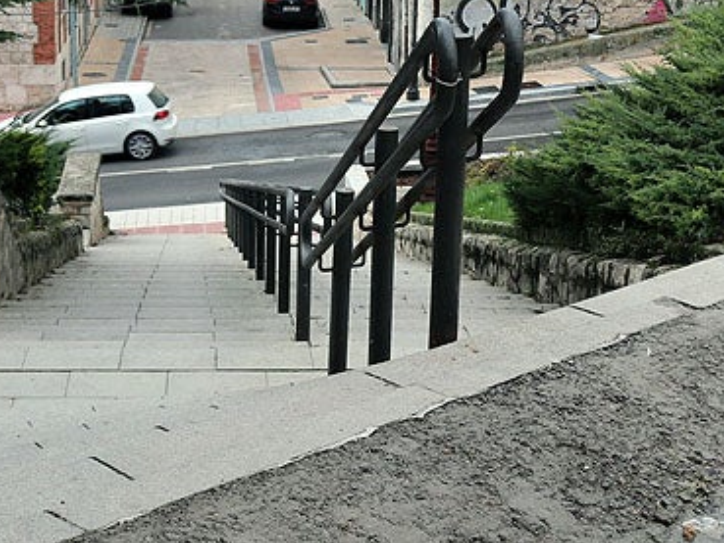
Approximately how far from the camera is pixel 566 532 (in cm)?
383

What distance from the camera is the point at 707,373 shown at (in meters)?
4.91

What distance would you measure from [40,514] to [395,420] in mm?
1119

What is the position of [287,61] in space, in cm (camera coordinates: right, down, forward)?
(-187, -526, 3647)

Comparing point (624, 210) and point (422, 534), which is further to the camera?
point (624, 210)

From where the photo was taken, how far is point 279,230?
30.3 ft

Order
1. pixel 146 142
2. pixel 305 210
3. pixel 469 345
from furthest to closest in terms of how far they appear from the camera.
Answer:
pixel 146 142, pixel 305 210, pixel 469 345

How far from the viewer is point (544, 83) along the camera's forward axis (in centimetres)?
3042

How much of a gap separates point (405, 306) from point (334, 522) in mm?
6637

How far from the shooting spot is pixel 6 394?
633 centimetres

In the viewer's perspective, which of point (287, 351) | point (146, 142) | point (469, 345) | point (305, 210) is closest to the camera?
point (469, 345)

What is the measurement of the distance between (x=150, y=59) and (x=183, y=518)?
34.4 meters

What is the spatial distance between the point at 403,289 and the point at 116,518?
8116mm

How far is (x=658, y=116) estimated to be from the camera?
9290 mm

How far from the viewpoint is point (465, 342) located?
494 cm

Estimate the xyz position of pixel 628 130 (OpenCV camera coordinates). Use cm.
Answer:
(172, -91, 941)

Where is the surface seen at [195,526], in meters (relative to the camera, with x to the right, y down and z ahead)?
(-0.39, 0.60, 3.50)

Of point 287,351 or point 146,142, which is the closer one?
point 287,351

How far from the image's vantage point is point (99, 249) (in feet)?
49.3

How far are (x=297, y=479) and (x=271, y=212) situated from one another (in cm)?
759

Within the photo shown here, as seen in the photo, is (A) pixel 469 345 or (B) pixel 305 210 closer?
(A) pixel 469 345

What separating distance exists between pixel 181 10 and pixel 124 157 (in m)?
21.2

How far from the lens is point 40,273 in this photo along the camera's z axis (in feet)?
37.1
